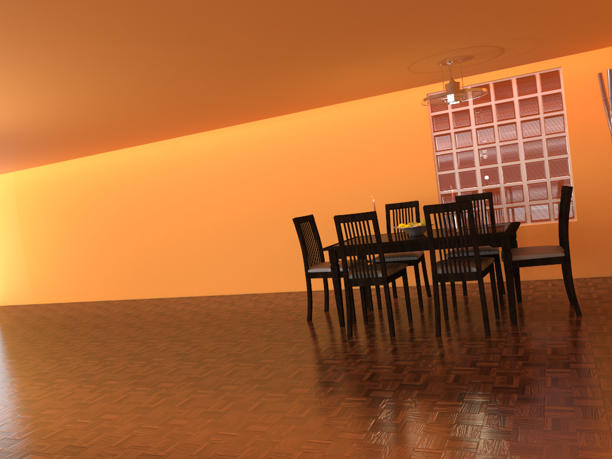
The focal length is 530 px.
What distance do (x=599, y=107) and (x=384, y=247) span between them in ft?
7.08

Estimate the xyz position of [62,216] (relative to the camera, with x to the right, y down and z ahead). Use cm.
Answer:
(-310, -17, 675)

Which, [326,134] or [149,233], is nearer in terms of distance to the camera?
[326,134]

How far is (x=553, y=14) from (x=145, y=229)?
4812mm

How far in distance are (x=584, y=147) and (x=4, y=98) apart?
4.12 meters

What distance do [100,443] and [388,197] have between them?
3365 millimetres

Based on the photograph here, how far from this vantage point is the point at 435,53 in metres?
3.26

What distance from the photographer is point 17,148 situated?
4761 millimetres

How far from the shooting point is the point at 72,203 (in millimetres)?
6650

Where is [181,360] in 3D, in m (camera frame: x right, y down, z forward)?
(-0.81, 0.85, 3.44)

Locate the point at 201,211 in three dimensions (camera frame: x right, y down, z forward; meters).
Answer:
(-1.16, -0.19, 5.84)

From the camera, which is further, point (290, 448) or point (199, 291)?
point (199, 291)

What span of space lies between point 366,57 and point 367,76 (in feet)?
1.70

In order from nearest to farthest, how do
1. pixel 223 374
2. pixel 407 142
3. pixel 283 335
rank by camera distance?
pixel 223 374 → pixel 283 335 → pixel 407 142

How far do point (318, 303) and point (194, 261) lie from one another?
190cm

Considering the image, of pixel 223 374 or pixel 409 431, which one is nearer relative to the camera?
pixel 409 431

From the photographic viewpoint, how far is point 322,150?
5170 millimetres

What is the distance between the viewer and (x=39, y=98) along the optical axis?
311 cm

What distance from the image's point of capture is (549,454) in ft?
5.68

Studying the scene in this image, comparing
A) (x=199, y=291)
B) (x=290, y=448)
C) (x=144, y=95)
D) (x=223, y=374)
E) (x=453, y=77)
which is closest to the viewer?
(x=290, y=448)

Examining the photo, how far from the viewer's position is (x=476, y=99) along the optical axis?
179 inches

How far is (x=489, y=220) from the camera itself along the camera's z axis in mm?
4611

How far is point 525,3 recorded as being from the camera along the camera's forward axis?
2510mm
